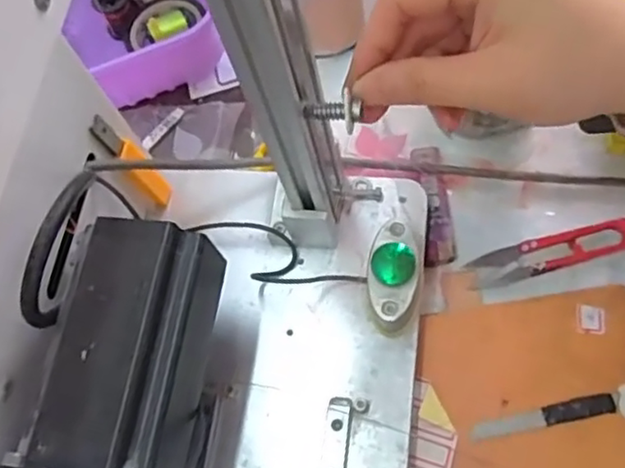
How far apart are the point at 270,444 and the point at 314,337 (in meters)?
0.06

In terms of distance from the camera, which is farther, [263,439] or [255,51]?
[263,439]

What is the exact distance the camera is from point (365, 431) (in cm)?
33.4

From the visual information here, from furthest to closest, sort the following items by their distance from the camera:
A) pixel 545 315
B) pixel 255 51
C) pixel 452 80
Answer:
pixel 545 315 > pixel 452 80 > pixel 255 51

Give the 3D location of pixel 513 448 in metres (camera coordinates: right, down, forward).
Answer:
(0.107, 0.114, 0.338)

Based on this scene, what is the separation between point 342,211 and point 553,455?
17.9 centimetres

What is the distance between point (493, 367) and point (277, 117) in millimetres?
191

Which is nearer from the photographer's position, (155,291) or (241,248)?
(155,291)

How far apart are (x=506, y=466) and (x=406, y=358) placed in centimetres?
7.6

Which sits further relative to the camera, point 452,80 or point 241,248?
point 241,248

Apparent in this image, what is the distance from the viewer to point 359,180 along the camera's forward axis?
392 mm

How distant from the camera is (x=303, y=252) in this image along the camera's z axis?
381 millimetres

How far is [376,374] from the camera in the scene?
346 millimetres

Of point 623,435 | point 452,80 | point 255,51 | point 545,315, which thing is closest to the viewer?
point 255,51

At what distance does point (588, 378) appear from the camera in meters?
0.35

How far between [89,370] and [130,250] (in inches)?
2.08

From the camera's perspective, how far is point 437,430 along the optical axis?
0.35 m

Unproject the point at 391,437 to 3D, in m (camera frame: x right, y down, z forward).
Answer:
(0.041, 0.106, 0.332)

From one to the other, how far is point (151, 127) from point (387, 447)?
27.4cm

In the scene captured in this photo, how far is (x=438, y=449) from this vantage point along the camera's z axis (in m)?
0.34

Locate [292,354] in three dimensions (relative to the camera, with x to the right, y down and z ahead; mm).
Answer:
(-11, 67, 356)

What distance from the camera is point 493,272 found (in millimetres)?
379

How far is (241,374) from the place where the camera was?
352 millimetres
